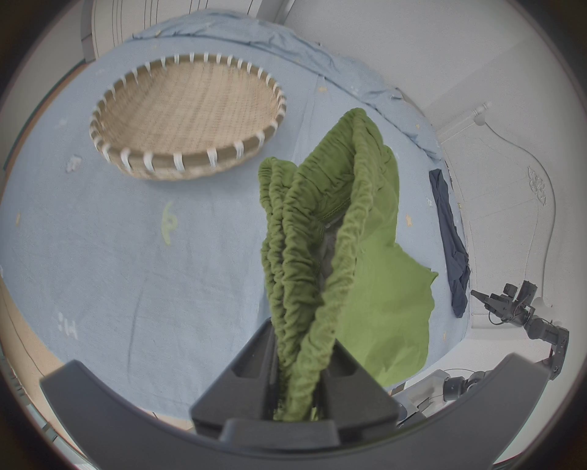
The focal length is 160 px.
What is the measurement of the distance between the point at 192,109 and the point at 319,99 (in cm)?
32.2

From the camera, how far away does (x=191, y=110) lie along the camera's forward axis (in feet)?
0.653

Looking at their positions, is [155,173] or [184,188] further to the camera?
[184,188]

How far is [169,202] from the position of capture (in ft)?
0.557

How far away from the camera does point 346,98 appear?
16.38 inches

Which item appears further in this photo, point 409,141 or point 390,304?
point 409,141

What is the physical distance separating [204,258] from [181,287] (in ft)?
0.150

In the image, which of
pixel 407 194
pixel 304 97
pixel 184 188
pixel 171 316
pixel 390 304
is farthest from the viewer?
pixel 407 194

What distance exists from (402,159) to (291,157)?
0.445 meters

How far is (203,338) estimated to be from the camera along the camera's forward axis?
15.2 cm

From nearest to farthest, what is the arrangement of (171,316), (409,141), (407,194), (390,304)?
1. (171,316)
2. (390,304)
3. (407,194)
4. (409,141)

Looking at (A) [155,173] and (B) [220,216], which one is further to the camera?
(B) [220,216]

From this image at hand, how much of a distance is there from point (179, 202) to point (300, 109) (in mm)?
320

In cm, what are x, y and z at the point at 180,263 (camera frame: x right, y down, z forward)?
(-13.4, 3.4, 16.3)

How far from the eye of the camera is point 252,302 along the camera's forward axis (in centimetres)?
18.5

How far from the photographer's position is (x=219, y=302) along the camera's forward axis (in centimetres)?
17.1

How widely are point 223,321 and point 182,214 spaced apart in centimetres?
14.1

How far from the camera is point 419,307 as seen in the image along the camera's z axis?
11.32 inches

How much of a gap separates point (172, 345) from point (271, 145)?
1.047 feet

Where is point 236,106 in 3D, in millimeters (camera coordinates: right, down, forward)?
(-102, -229, 225)

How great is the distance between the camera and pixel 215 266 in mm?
178

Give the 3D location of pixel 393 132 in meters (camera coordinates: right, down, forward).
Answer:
(0.399, -0.407, 0.494)

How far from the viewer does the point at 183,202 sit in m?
0.177
